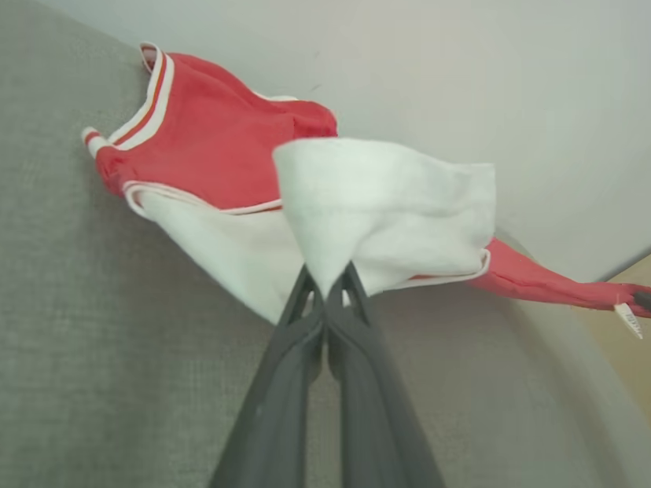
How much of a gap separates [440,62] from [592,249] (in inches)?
32.43

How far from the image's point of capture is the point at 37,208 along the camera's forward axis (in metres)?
0.169

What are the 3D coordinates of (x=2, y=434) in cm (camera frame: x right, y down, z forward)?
(-10.4, 6.2, 11.5)

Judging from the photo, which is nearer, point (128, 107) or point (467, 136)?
point (128, 107)

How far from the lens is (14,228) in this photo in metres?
0.157

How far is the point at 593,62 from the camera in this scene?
0.649 meters

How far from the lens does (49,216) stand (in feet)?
0.558

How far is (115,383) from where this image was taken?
0.144 meters

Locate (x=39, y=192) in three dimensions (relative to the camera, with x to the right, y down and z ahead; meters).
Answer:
(-0.134, -0.025, 0.175)

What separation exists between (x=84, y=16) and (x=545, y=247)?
3.531 ft

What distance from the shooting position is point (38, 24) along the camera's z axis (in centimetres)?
27.4

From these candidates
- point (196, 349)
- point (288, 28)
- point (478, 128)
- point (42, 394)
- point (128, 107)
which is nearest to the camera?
point (42, 394)

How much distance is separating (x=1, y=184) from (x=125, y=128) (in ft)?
0.295

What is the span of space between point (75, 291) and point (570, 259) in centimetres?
123.8

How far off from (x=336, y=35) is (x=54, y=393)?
52.9cm

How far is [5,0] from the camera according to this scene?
0.895 feet

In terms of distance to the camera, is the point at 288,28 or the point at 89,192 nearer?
the point at 89,192

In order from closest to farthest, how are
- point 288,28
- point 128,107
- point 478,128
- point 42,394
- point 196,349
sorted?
point 42,394 → point 196,349 → point 128,107 → point 288,28 → point 478,128

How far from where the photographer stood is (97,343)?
14.9cm

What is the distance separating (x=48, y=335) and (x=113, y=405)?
37mm

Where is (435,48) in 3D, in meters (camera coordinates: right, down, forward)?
(0.163, -0.289, 0.570)

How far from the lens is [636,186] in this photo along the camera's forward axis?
3.014 ft

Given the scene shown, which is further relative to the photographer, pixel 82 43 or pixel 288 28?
pixel 288 28
